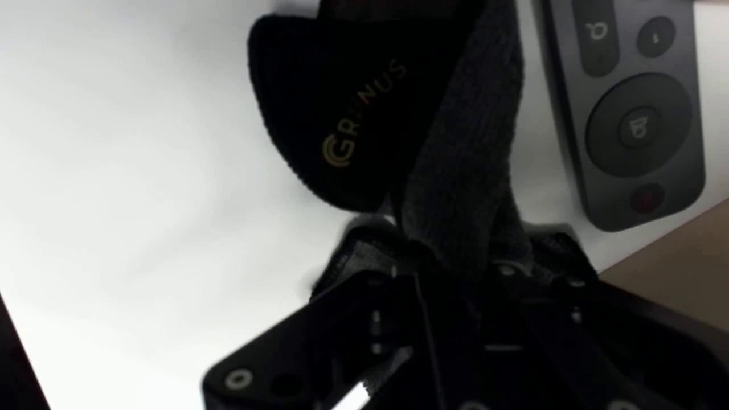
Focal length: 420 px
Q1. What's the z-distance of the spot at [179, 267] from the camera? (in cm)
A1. Approx. 18.5 centimeters.

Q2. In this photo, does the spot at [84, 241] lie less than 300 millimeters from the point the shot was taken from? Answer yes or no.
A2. Yes.

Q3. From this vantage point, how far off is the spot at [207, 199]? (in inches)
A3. Approx. 6.8 inches.

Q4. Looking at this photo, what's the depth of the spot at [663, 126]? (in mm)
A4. Approx. 159 millimeters.

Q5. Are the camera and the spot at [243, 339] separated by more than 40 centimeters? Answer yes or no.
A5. No.

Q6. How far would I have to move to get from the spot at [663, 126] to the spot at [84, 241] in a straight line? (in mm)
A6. Approx. 238 millimeters.

